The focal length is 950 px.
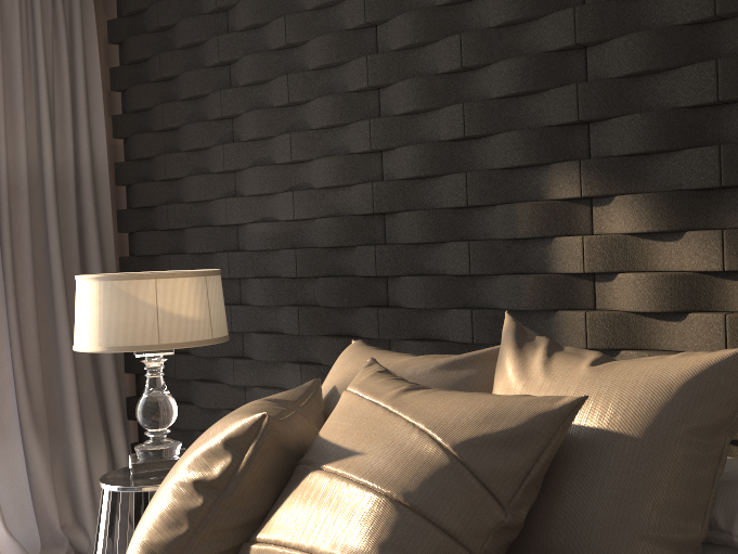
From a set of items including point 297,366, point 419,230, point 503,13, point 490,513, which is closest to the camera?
point 490,513

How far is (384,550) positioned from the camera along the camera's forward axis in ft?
5.09

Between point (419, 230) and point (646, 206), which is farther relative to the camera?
point (419, 230)

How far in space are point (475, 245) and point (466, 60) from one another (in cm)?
53

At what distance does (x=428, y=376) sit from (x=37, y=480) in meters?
2.33

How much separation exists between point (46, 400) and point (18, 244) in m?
0.64

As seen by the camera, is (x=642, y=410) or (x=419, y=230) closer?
(x=642, y=410)

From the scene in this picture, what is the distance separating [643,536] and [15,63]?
331 centimetres

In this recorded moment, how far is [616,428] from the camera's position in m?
1.66

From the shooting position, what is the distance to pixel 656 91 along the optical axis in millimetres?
2303

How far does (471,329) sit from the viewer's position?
275 cm

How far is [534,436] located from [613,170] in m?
1.00

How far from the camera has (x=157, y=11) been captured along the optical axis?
390 centimetres

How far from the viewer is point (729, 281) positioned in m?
2.19

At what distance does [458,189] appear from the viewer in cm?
276

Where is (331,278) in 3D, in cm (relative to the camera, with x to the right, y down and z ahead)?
(-12, 0, 320)

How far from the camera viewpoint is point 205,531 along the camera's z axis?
184cm

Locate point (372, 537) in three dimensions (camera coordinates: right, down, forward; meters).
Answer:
(0.01, 0.42, 1.57)

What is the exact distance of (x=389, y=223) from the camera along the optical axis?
3.04m

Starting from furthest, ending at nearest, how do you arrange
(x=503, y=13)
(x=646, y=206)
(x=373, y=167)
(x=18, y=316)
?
1. (x=18, y=316)
2. (x=373, y=167)
3. (x=503, y=13)
4. (x=646, y=206)

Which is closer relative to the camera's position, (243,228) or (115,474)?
(115,474)

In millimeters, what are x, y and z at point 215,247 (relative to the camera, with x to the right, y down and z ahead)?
(-575, -111, 3720)

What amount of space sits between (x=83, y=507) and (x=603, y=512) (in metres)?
2.85
